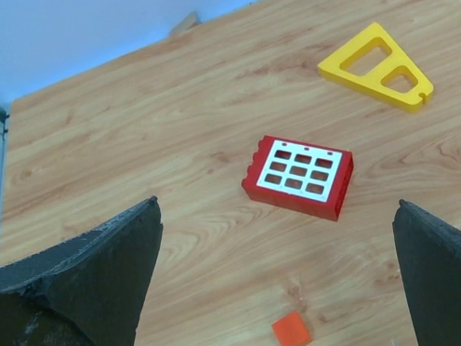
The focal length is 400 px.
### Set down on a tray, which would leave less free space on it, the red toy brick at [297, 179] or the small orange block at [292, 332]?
The red toy brick.

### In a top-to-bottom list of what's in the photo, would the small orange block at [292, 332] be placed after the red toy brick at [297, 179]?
Yes.

